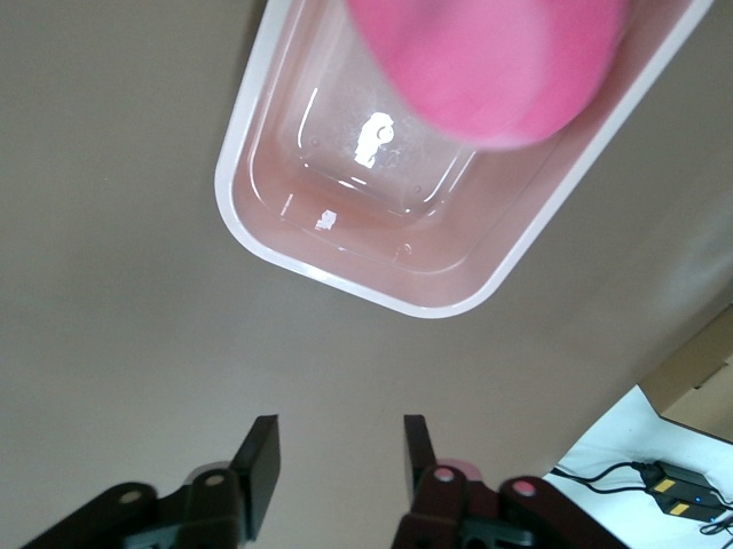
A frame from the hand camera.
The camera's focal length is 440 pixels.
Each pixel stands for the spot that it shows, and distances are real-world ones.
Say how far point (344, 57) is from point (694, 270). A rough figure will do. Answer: They're about 48 cm apart.
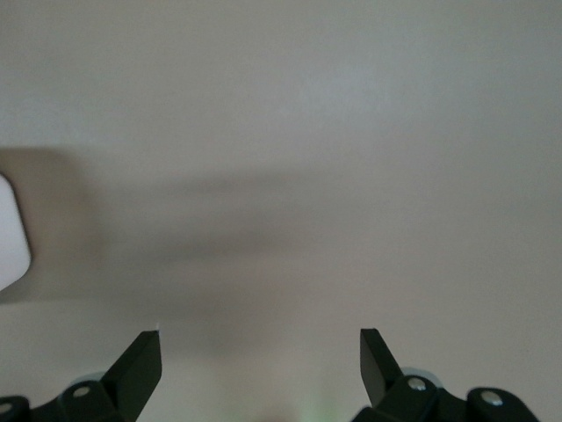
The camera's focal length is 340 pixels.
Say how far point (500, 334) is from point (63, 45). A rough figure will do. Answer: They're about 86 cm apart.
